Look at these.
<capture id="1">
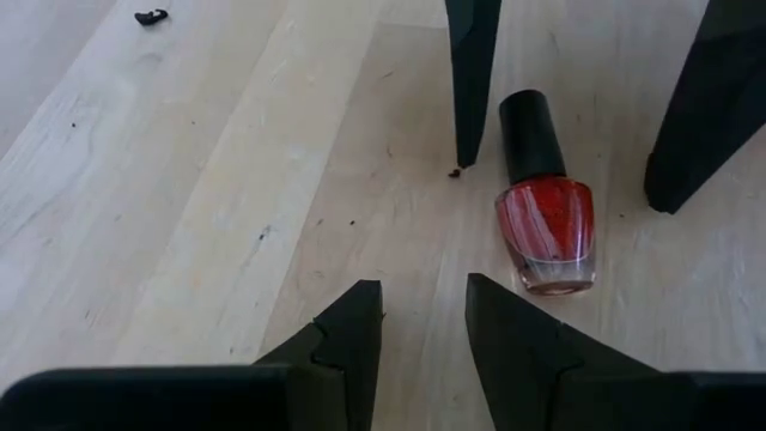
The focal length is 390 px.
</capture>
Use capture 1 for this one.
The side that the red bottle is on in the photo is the right.
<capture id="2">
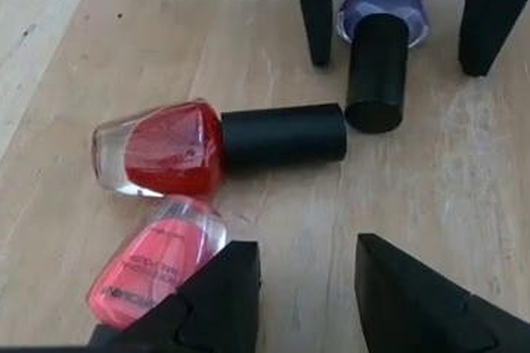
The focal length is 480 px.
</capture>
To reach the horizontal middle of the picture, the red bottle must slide right.
